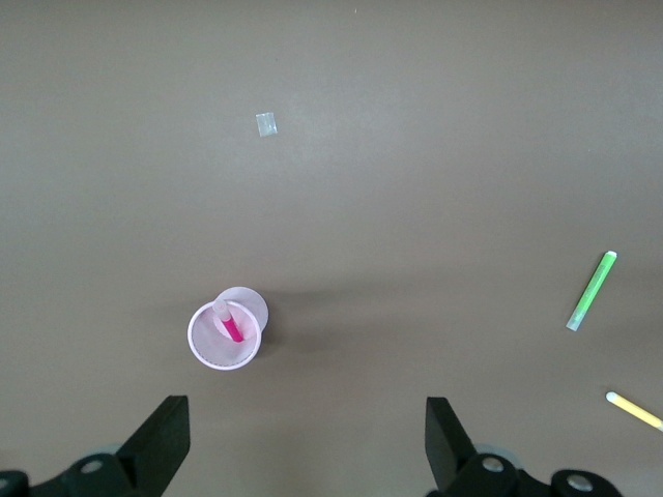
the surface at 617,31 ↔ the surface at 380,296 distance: 495 millimeters.
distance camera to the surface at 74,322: 592 millimeters.
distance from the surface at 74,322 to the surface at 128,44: 405 millimeters.
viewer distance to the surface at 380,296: 599 millimeters.
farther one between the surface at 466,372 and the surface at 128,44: The surface at 466,372.
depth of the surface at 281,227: 580 millimeters.
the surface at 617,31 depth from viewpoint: 552 millimeters.
